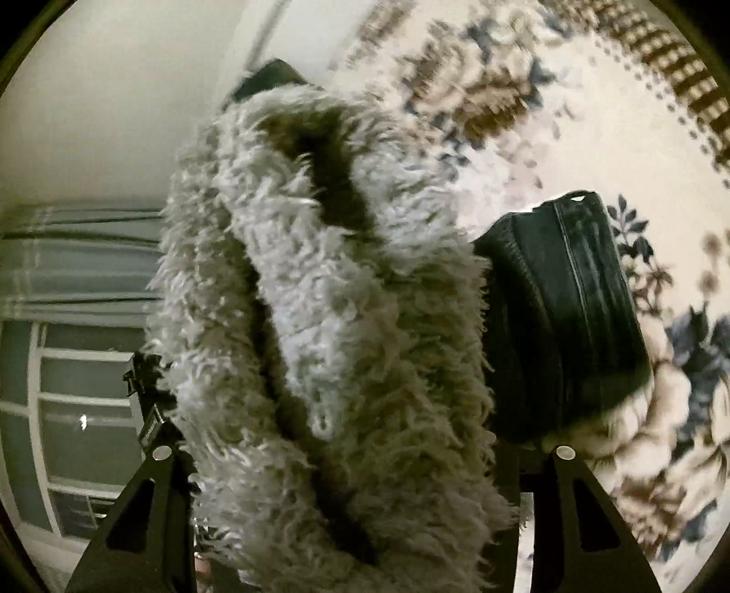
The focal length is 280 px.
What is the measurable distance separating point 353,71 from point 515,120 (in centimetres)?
75.1

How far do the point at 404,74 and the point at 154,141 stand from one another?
1478 millimetres

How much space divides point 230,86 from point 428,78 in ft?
3.750

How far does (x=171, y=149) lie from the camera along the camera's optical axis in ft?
3.869

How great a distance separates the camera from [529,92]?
0.833 ft

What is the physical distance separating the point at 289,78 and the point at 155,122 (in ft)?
2.661

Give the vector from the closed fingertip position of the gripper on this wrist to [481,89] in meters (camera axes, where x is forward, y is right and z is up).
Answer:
(0.197, 0.195, 0.392)

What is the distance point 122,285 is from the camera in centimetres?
129.5

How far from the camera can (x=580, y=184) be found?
0.222 meters

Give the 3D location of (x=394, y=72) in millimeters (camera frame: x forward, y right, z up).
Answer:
(534, 84, 601)

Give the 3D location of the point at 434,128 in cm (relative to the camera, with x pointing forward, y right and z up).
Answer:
(43.2, 13.4, 32.9)

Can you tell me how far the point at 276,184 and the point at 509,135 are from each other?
0.389 metres

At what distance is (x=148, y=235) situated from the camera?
146.0 centimetres

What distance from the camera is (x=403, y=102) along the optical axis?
1.661ft

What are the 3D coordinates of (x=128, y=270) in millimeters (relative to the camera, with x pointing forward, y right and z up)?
(1332, -1495, 228)

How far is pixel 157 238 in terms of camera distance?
1.497 metres

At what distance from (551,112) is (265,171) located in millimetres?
385

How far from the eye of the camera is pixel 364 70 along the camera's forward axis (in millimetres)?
668

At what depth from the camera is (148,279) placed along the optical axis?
1418 millimetres
